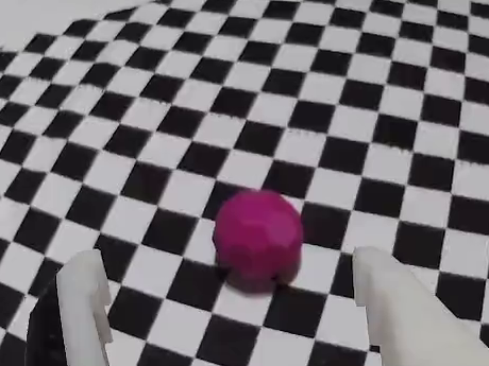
The true width of the ball at (258, 238) is 3.2 cm.
